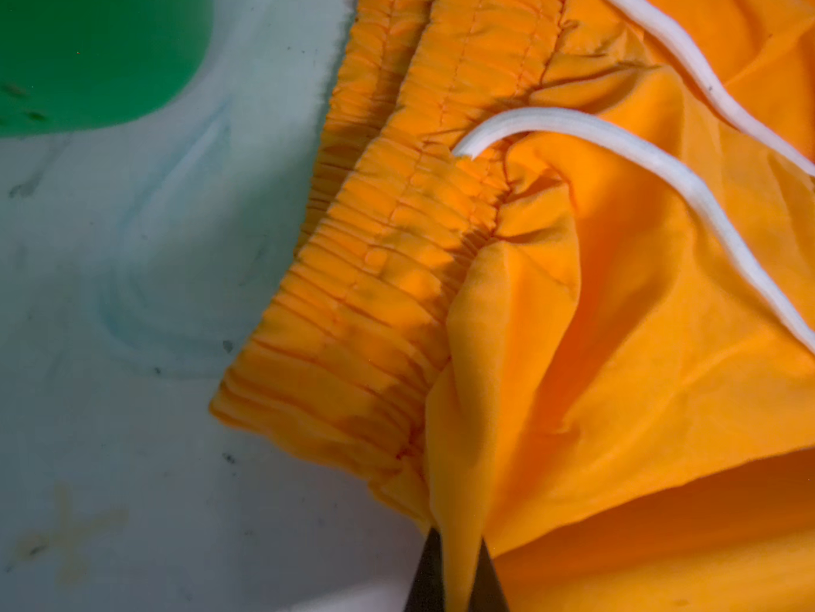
[request] Do the fingers need to come up or go down in the wrist cam's view to aim at the orange shorts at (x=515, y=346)?
[reply] up
[request] The green basket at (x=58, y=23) — how far ahead of the fingertips along the approach axis in centimetres? Leave out the unit.
[reply] 3.3
[request] Relative to the gripper, how far over to the left or right is the green basket in centimetres? Leave out the unit. Positive means right.
[reply] -7.7
[request] Give me the side offset to the orange shorts, measured from the fingertips. (in centimetres) Leave out the unit. Use signs: + is right.
[reply] 1.9
